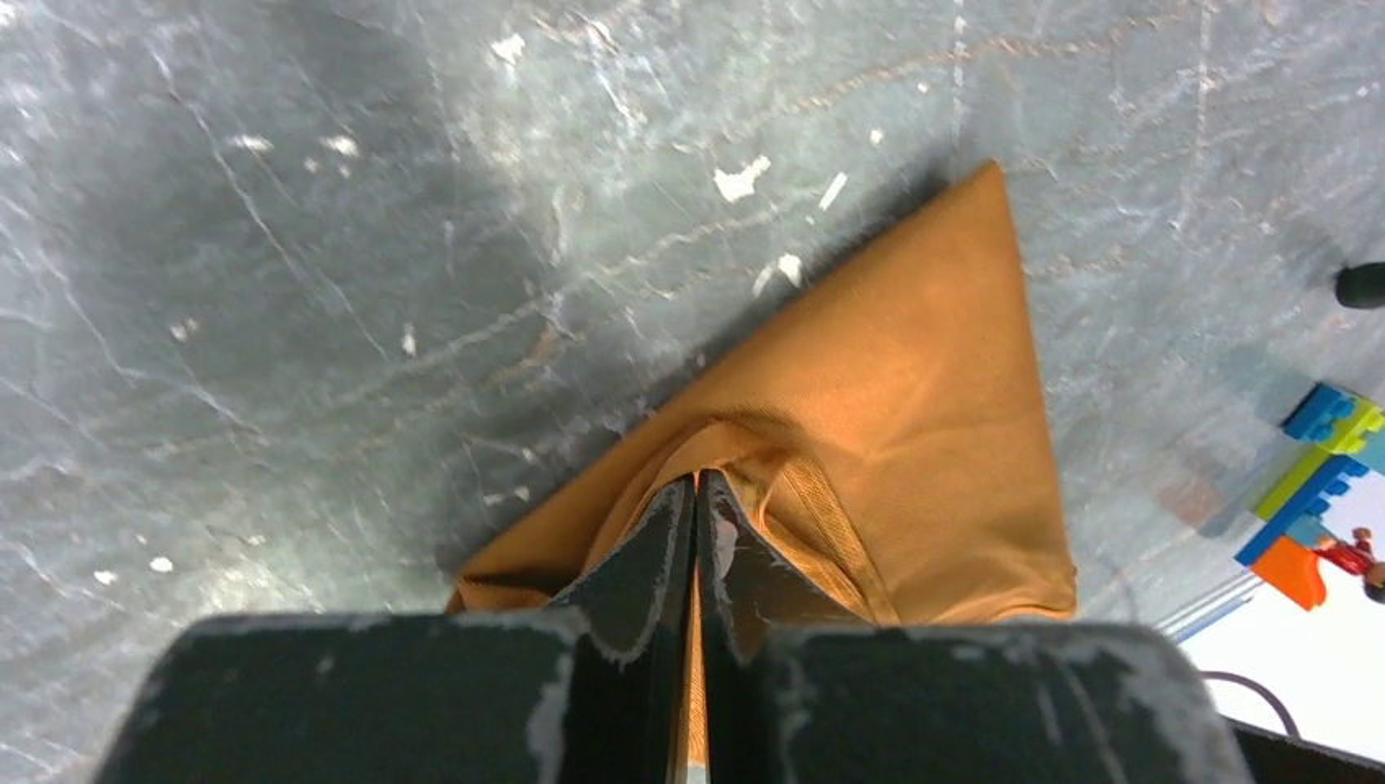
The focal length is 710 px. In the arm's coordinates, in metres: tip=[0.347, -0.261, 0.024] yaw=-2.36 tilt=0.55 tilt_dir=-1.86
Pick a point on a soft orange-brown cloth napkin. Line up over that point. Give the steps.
Soft orange-brown cloth napkin: pixel (868, 423)
Where the gripper would land: (672, 454)
Gap right in the image ≈ 0.053 m
Gap up in the image ≈ -0.009 m (measured parallel to the ground, though from here the point appears above the landing spot)
Image right, in the arm's axes = (cos(yaw), sin(yaw)) = (cos(-2.36), sin(-2.36)) = (-0.710, -0.704)
Image up, in the arm's axes = (-sin(yaw), cos(yaw)) = (0.704, -0.710)
Move = gap right × image right + gap up × image up = 0.053 × (-0.710, -0.704) + (-0.009) × (0.704, -0.710) = (-0.044, -0.031) m
Goal = tip + move = (0.347, -0.261) + (-0.044, -0.031) = (0.303, -0.292) m
Distance to move = √((-0.044)² + (-0.031)²) = 0.054 m
Lined up before moving (within 0.02 m)? 0.054 ≥ 0.02, so no
